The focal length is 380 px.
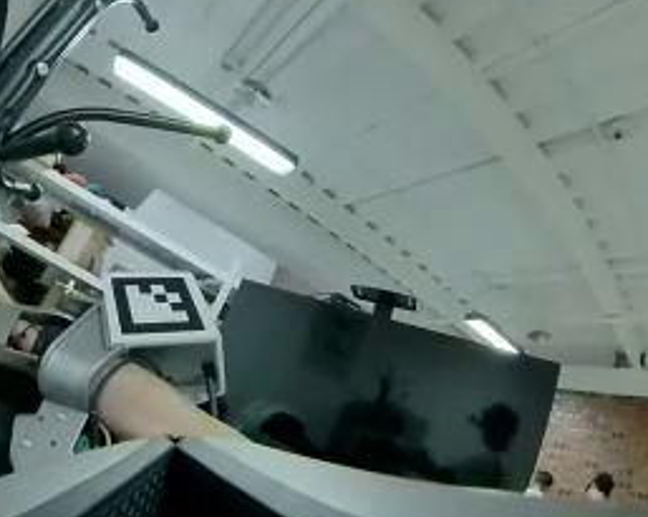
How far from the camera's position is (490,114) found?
1867mm

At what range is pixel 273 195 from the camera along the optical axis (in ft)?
11.457

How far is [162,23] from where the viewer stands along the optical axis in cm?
193.2

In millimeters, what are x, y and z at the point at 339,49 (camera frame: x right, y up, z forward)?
(130, 1076, 1893)

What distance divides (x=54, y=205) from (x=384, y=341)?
2.440 meters

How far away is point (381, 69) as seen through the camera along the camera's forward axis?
1.943m

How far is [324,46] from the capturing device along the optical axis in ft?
6.229

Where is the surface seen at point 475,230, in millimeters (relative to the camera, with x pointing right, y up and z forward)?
(1153, 200, 3014)

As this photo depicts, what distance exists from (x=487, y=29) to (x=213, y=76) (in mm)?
1633

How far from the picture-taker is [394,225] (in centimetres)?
336.7

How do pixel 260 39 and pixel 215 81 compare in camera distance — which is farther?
pixel 215 81

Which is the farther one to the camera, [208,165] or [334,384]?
[208,165]

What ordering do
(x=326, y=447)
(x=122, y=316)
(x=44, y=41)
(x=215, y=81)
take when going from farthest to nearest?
(x=215, y=81)
(x=326, y=447)
(x=44, y=41)
(x=122, y=316)

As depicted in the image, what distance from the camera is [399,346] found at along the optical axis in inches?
55.35

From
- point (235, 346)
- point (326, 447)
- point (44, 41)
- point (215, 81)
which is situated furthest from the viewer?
point (215, 81)

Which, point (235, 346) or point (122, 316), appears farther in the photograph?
point (235, 346)

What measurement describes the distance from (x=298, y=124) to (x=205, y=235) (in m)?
1.412

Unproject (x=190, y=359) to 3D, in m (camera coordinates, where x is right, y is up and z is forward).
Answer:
(-0.078, -0.063, 0.219)

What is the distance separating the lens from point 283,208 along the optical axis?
3.549 m

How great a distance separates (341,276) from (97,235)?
239.1 centimetres

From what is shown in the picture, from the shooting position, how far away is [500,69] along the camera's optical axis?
5.710ft

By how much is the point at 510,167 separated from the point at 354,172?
1159 millimetres

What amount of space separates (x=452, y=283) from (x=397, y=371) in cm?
281.7
